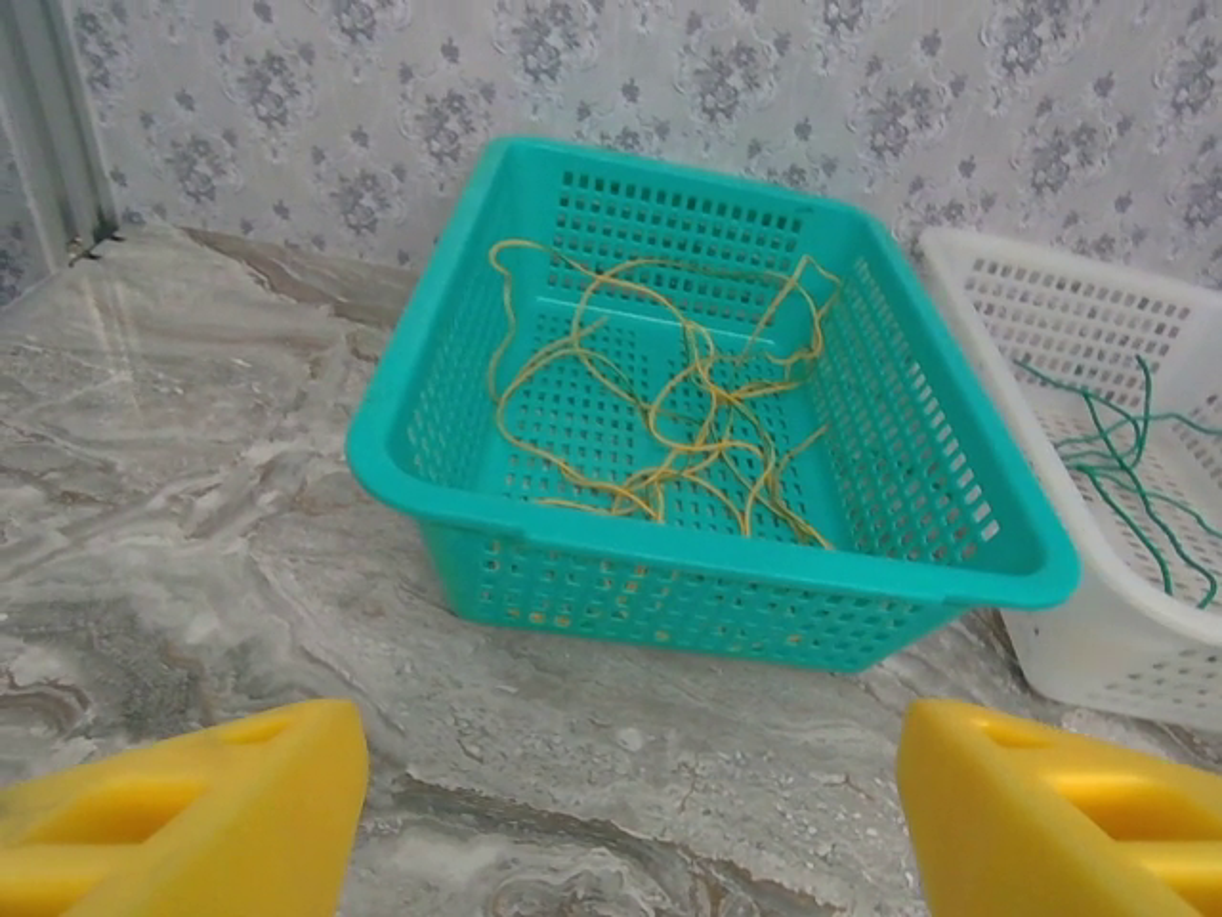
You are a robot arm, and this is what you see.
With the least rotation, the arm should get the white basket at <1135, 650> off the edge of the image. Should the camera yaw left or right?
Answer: left
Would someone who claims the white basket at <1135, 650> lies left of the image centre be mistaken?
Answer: yes
